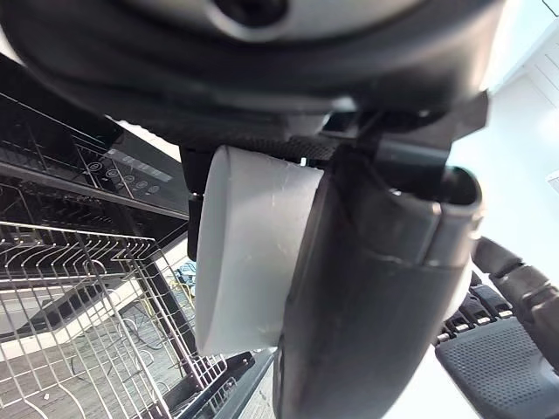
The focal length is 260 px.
Question: What distance separates the point at x=227, y=156 from the camera, in metres? Reply in plain English.
Answer: Roughly 0.090 metres.

Question: What distance separates the point at x=527, y=280 from the camera, in metres? Reply in plain English.
Answer: Roughly 0.162 metres.

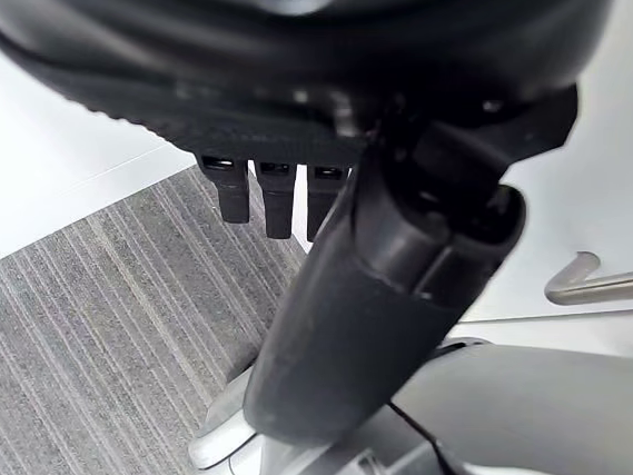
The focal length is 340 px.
Question: What distance separates the point at x=606, y=151 from the camera, in metres? Reply in plain English.
Answer: Roughly 0.111 metres.

Question: What distance separates the point at x=69, y=90 from the camera, in metres? Reply in plain English.
Answer: Roughly 0.055 metres.

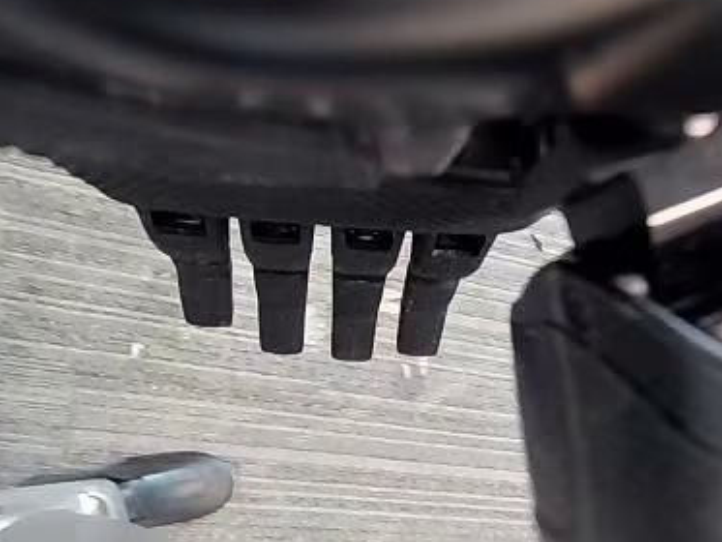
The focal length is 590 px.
Question: What distance separates the point at x=709, y=426 from the camera, in metres? Reply in plain English.
Answer: Roughly 0.061 metres.

Question: What distance separates the point at x=635, y=535 from the camera, in metres? Reply in plain English.
Answer: Roughly 0.073 metres.

